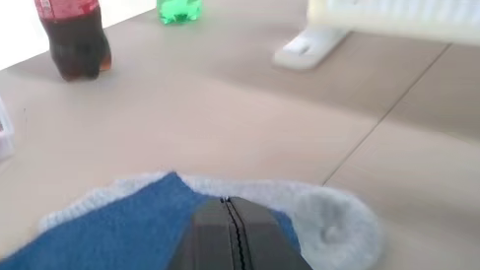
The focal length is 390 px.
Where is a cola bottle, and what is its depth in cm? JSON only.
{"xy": [69, 16], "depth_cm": 37.9}
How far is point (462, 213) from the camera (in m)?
0.220
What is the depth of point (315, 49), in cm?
40.3
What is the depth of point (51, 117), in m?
0.369
